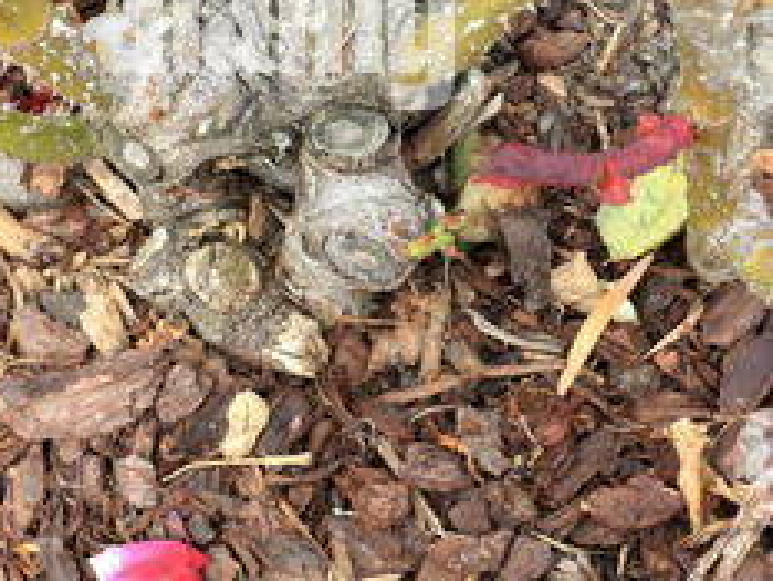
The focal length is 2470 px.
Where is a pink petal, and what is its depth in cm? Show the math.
Pixel: (150, 569)
Edge pixels: (91, 566), (200, 572)
Apparent span = √((200 − 91)² + (572 − 566)²) = 109 px
Actual span ≈ 3.2 cm
Depth = focal length × actual span / apparent span = 2470 × 3.2 / 109 = 72.5 cm
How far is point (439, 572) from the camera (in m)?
0.719
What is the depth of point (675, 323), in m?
0.741
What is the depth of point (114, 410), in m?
0.751
